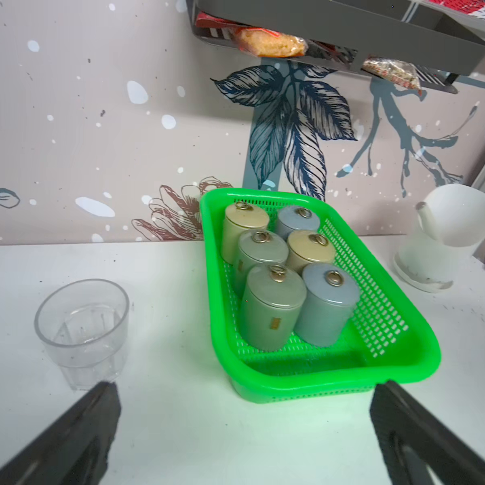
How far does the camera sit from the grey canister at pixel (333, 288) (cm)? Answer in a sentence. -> The grey canister at pixel (333, 288) appears at a camera distance of 35.8 centimetres.
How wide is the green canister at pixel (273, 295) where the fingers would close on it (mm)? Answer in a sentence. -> The estimated width of the green canister at pixel (273, 295) is 73 millimetres.
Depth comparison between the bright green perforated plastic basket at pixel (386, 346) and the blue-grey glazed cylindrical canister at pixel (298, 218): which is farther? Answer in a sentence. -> When the bright green perforated plastic basket at pixel (386, 346) and the blue-grey glazed cylindrical canister at pixel (298, 218) are compared by camera distance, the farther is the blue-grey glazed cylindrical canister.
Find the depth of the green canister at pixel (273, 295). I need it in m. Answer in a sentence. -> From the viewpoint of this photo, the green canister at pixel (273, 295) is 0.332 metres away.
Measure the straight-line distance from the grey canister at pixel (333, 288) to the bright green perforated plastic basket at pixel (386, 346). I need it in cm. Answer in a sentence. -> The vector from the grey canister at pixel (333, 288) to the bright green perforated plastic basket at pixel (386, 346) has a length of 10.4 centimetres.
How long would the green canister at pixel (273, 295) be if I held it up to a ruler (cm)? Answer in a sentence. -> At full length, the green canister at pixel (273, 295) measures close to 10.7 centimetres.
